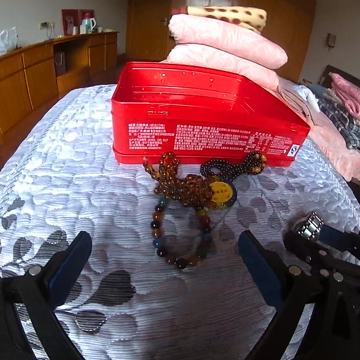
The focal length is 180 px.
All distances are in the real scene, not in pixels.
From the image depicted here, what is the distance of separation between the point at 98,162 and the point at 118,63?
332.9 cm

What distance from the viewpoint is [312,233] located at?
0.128m

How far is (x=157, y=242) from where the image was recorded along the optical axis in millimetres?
127

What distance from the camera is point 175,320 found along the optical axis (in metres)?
0.091

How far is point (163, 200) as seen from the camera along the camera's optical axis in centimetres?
15.3

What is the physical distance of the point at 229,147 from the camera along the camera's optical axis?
0.617 ft

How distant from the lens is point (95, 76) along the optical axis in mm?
1909

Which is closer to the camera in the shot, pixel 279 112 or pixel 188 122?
pixel 188 122

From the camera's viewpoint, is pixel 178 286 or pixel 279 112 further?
pixel 279 112

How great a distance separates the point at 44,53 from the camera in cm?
94.9

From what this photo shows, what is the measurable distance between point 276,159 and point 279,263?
178 mm

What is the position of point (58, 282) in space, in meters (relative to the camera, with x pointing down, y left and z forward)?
(0.045, 0.052, 0.055)

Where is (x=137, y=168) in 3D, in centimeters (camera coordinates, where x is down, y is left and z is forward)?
(-1.2, 4.3, 18.2)

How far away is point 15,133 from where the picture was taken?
0.948 metres

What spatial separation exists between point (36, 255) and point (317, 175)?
373 millimetres

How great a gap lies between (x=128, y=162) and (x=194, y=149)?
7.0 cm

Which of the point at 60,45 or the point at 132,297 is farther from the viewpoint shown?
the point at 60,45
